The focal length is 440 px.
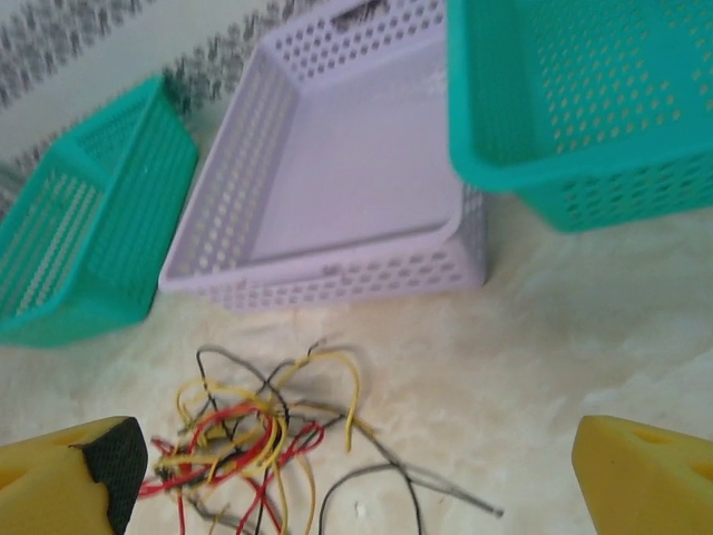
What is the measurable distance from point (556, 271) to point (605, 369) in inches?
2.70

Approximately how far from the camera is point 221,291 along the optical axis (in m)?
0.35

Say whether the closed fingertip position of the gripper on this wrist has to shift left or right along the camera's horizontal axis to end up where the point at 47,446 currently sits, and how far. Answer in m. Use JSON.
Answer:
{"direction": "left", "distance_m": 0.055}

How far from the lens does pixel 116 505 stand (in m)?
0.09

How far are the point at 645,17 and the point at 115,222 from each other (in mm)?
511

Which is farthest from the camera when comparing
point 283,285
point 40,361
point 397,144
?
point 40,361

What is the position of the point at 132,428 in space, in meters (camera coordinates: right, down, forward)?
(-0.046, 0.032, 0.090)

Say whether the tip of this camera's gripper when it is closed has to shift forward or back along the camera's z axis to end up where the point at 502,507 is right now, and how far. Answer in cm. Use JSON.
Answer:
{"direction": "forward", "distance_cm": 13.7}

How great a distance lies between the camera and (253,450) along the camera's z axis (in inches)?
10.79

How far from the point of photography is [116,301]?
17.60 inches

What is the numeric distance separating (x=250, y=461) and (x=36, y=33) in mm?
606

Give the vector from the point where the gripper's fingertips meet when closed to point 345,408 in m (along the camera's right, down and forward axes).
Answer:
(-0.008, 0.060, 0.214)

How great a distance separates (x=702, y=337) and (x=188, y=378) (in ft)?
1.27

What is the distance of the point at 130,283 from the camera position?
18.42 inches

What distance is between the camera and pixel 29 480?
66 mm

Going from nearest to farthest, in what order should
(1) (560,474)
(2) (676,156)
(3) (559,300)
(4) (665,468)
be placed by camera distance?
(4) (665,468), (2) (676,156), (1) (560,474), (3) (559,300)

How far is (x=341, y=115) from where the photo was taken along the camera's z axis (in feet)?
1.60

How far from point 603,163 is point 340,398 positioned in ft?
0.72

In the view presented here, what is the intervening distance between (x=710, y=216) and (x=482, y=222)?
130 millimetres

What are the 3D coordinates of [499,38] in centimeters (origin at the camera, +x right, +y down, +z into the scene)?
(11.1, -18.2, 33.8)

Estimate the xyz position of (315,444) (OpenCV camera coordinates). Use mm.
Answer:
(-28, 118, 301)

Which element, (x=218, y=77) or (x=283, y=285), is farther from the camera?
(x=218, y=77)

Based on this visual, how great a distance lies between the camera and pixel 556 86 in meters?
0.35

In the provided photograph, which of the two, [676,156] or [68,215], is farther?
[68,215]

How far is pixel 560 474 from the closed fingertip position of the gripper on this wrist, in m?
0.18

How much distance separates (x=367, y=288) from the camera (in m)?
0.32
